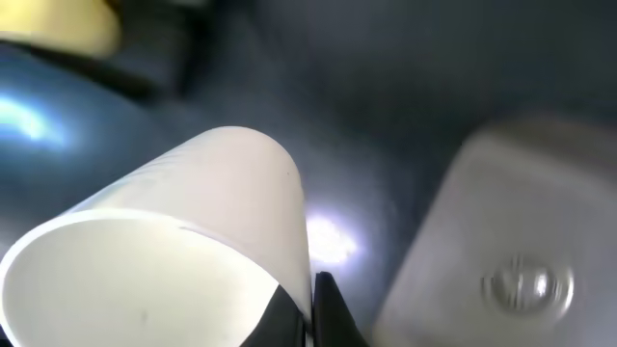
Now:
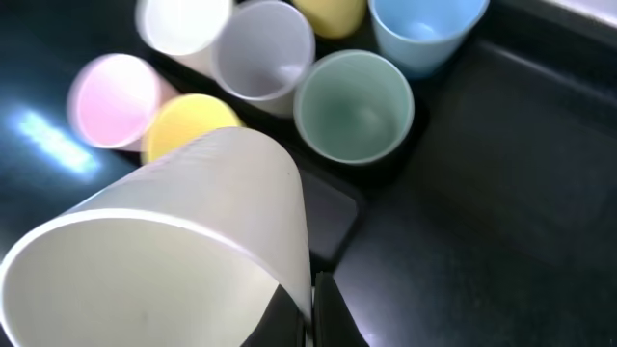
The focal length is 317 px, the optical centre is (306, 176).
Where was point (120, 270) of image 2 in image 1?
moved
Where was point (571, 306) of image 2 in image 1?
[394, 95]
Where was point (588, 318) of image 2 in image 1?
[408, 103]
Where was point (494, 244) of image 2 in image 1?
[326, 53]
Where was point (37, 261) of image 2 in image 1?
on the gripper
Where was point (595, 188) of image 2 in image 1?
out of view
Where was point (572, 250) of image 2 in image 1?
[393, 44]
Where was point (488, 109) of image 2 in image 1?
out of view
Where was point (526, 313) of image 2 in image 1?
[359, 110]
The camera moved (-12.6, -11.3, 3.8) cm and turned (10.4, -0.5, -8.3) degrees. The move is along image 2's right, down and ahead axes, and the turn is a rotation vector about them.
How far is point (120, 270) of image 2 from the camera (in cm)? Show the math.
Same point in image 1: it moved, so can't triangulate
Estimated depth ≈ 11.3 cm
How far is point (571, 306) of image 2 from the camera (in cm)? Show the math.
Same point in image 1: (394, 95)
Lens distortion: small
Corrected for the turn = (394, 95) rotated by (-10.4, 0.5, 8.3) degrees = (401, 167)
Shift in x = 401 − 571 = -170 px
Pixels from centre = 401 − 306 = 95 px
Depth = (focal length × move right − pixels from centre × move ahead) / shift = (317 × (-12.6) − 95 × 3.8) / (-170) = (-3994.2 − 361) / (-170) = -4355.2 / (-170) = 25.6 cm
